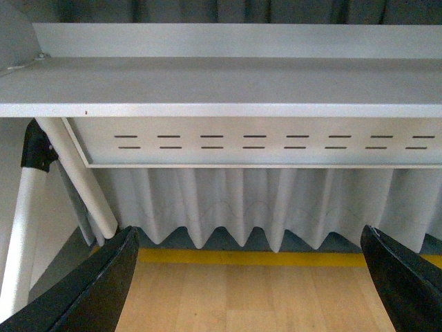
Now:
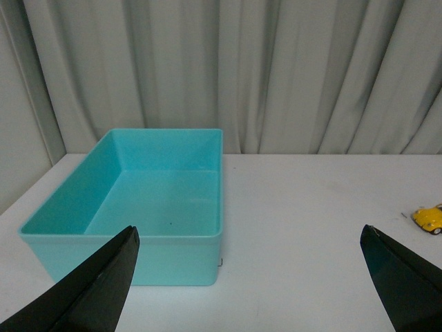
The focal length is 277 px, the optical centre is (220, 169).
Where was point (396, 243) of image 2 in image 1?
on the gripper
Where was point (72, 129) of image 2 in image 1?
hidden
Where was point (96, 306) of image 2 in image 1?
on the gripper
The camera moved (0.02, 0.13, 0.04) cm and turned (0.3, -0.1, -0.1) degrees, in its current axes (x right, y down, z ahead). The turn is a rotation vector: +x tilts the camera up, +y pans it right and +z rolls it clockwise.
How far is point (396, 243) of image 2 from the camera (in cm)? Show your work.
Same point in image 1: it moves with the camera, so can't triangulate
Estimated depth: about 8.7 cm
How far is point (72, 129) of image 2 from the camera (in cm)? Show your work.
Same point in image 1: hidden, so can't triangulate
Estimated depth: about 62.7 cm
